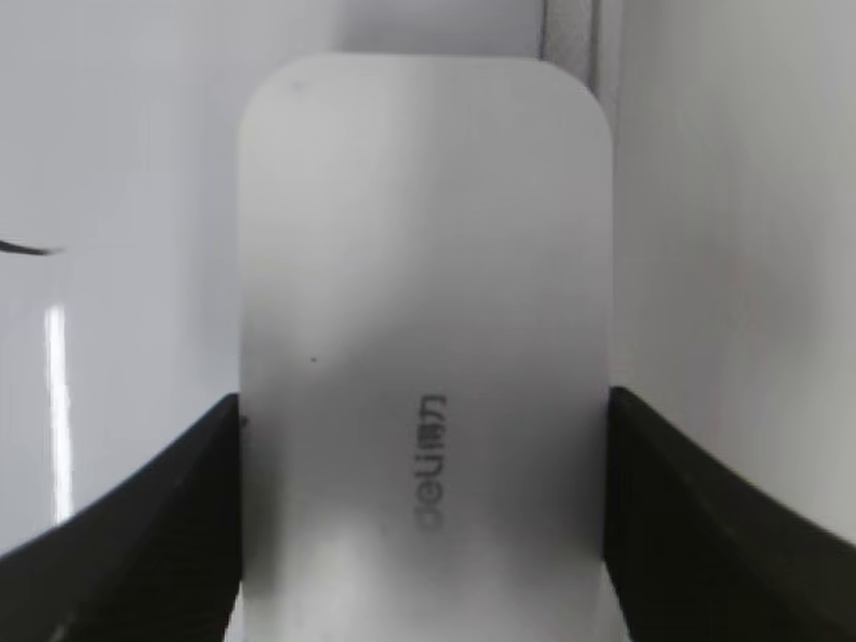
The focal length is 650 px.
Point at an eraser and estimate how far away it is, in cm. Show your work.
Position in the image: (420, 269)
Opposite edges: (241, 347), (606, 347)
Size in the image = 606 - 241 = 365 px
Real size ≈ 6.1 cm
Depth = focal length · real size / size in the image = 650 · 6.1 / 365 = 10.9 cm
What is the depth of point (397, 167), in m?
0.109
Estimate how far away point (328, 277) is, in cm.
10.7
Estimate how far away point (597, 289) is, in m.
0.111
